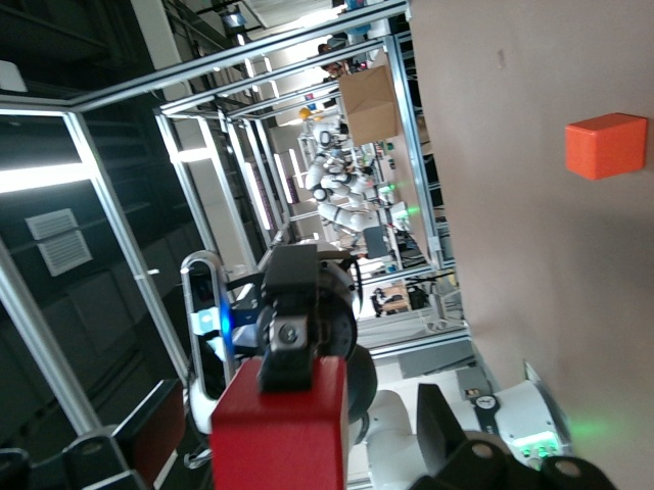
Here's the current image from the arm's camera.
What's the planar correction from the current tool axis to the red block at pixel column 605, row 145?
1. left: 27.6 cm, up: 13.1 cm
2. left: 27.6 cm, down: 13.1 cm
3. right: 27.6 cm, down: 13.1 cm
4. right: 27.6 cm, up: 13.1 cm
4

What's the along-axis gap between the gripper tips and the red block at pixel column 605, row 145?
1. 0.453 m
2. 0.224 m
2

